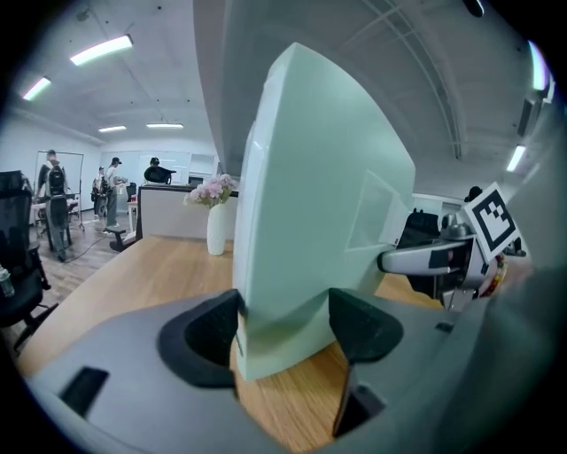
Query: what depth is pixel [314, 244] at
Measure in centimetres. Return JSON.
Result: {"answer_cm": 7.2}
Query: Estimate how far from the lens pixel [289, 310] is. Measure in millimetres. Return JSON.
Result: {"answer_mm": 81}
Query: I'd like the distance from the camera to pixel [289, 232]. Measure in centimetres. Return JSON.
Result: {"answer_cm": 6.3}
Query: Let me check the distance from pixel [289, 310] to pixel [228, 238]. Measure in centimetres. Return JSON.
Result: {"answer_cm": 67.6}
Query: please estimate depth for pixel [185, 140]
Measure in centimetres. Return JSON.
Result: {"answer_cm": 333.4}
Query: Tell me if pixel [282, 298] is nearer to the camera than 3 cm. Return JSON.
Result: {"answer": false}
